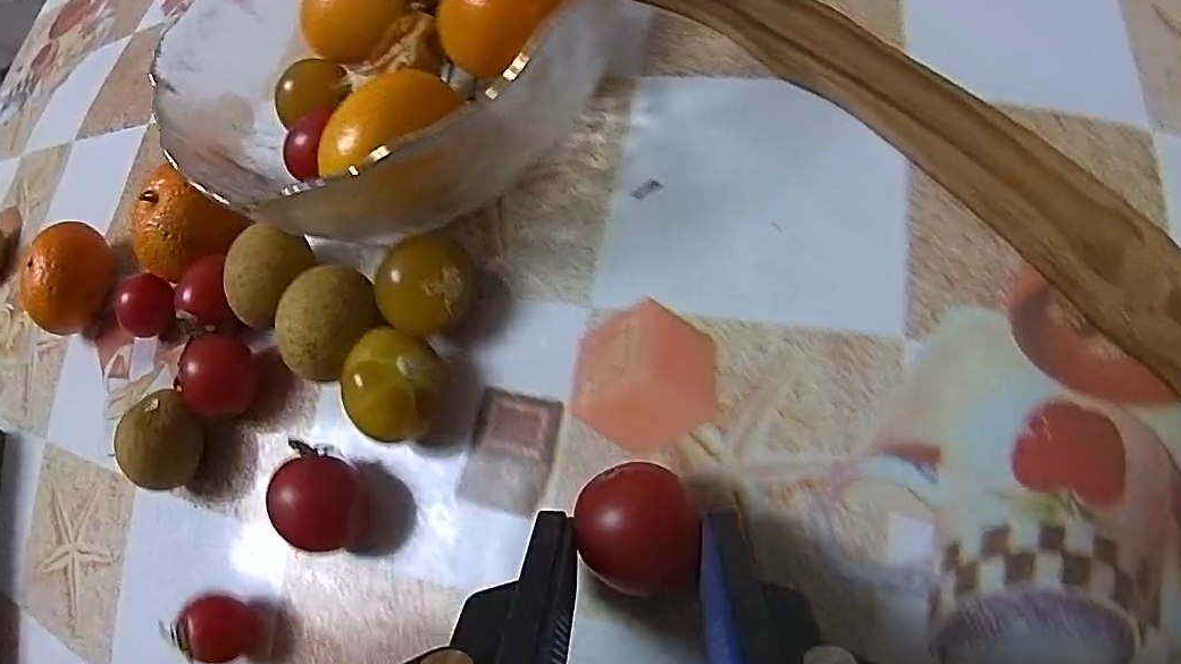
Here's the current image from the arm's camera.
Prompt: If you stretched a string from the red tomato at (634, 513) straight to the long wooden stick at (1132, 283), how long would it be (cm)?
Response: 11.0 centimetres

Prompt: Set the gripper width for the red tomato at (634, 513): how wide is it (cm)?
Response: 2.1 centimetres

